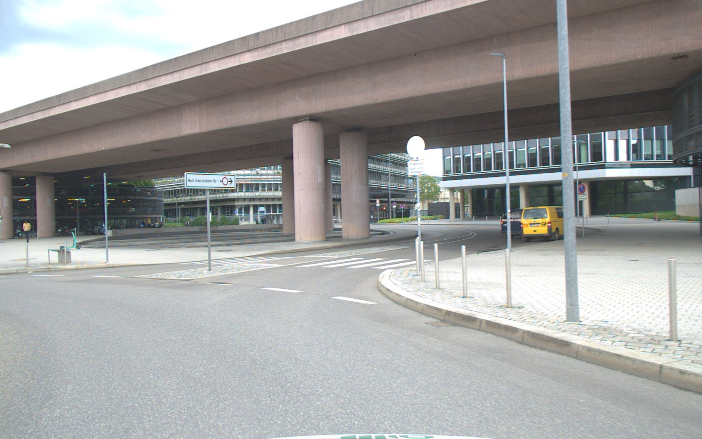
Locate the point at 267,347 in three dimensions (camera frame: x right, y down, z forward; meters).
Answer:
(-1.15, 1.61, 7.60)

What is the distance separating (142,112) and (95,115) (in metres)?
4.39

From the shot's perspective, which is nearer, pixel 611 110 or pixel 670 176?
pixel 611 110

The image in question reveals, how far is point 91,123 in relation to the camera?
5310 centimetres

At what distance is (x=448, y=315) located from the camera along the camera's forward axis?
9.45 m

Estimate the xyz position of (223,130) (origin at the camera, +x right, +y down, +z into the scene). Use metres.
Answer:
(-9.59, -5.90, 42.56)

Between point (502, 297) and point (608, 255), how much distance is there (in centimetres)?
1255

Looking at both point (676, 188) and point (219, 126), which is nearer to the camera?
point (219, 126)

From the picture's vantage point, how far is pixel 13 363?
693cm

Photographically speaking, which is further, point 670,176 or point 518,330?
point 670,176

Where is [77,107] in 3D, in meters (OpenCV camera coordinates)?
(-22.91, -8.47, 48.47)

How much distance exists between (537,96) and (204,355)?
29.2 metres

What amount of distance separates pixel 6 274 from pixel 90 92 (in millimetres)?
25887

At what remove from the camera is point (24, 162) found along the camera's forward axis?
208 feet

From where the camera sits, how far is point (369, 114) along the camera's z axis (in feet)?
122

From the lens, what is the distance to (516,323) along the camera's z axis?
8.03 m

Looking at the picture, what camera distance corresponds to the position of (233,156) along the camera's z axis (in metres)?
64.9

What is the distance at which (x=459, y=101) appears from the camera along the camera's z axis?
1324 inches

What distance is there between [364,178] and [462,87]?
1253cm

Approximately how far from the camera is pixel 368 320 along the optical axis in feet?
32.1

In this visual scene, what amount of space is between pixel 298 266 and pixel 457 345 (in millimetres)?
14520

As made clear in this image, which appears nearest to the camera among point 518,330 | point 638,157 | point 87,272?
point 518,330

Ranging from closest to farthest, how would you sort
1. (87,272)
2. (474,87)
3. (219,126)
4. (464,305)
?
(464,305), (87,272), (474,87), (219,126)
